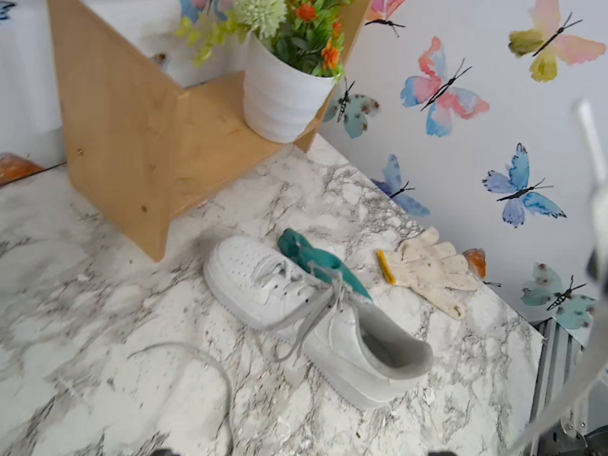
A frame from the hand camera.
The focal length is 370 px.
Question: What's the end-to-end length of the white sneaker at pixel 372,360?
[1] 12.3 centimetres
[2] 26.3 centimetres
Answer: [2] 26.3 centimetres

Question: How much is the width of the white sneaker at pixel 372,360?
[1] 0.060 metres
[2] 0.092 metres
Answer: [2] 0.092 metres

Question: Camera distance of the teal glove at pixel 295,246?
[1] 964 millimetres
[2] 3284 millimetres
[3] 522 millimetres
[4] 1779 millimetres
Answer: [3] 522 millimetres

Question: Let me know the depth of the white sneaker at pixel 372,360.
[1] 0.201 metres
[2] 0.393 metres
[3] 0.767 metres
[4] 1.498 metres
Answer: [2] 0.393 metres

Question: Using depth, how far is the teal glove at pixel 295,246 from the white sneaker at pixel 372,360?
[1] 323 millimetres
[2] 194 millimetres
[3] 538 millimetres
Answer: [2] 194 millimetres

